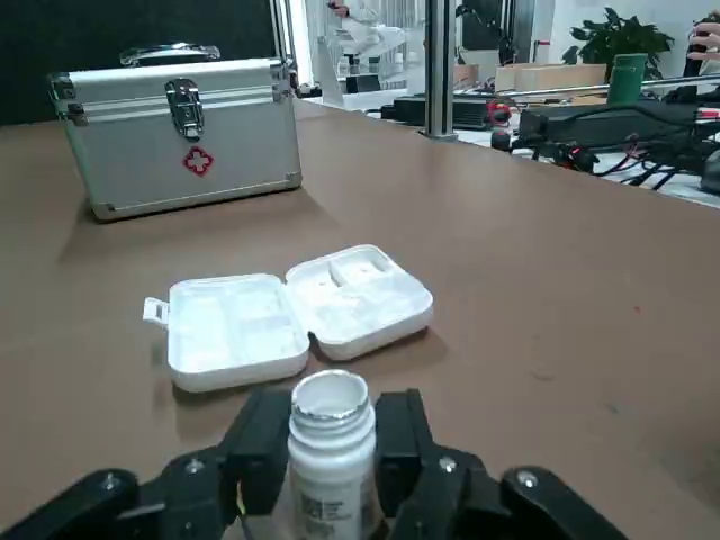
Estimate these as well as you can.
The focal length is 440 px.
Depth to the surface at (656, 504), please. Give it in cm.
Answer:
Its depth is about 16.5 cm.
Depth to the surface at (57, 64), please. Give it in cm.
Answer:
I'd estimate 147.1 cm.
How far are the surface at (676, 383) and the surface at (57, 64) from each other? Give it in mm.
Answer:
I'd say 1898 mm.
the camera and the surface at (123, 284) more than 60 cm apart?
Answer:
No.
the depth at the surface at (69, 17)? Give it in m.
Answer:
About 1.436 m.
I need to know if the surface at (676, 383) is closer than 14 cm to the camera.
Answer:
No.
